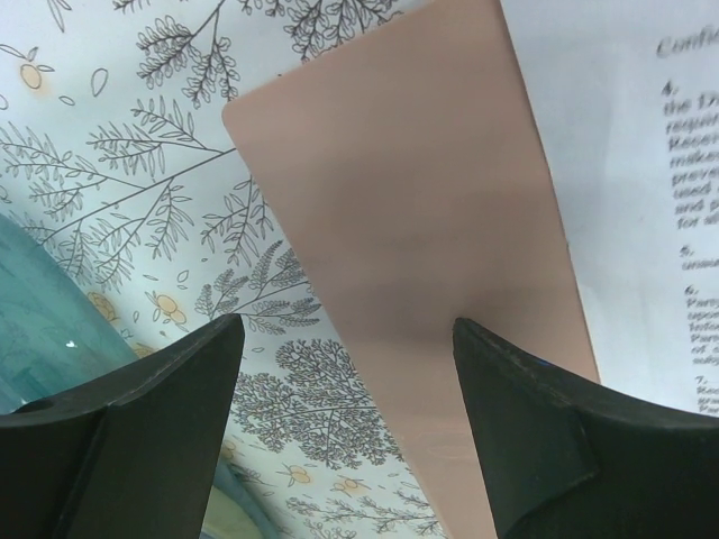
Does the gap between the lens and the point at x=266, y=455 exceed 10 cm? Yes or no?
yes
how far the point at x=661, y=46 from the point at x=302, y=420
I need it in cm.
19.0 cm
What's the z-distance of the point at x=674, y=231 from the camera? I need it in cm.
11.4 cm
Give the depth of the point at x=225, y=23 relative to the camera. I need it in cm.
12.1 cm
